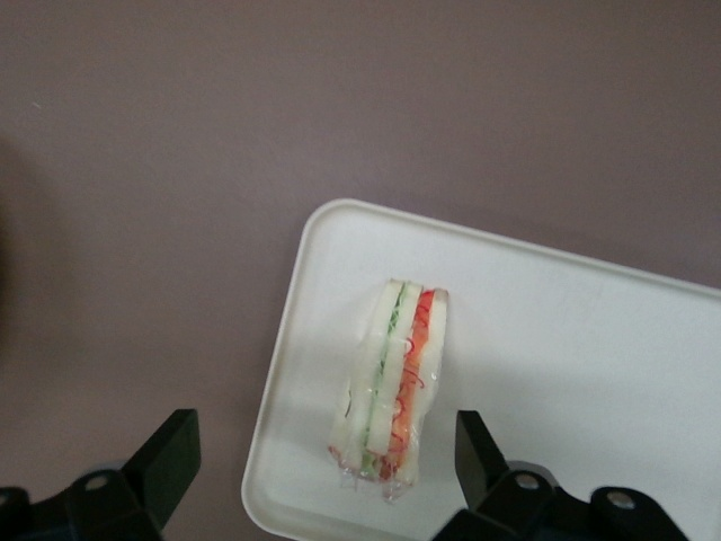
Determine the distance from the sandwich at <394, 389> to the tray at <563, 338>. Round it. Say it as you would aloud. fifteen centimetres
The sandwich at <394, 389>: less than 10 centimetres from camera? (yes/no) no
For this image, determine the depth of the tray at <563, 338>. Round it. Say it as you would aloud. thirty-three centimetres
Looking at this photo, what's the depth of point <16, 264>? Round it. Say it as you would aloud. thirty-five centimetres
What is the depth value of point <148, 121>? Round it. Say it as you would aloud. thirty-five centimetres
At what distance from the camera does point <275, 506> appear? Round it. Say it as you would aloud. thirty-four centimetres
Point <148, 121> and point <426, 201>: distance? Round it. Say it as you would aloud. twenty-three centimetres
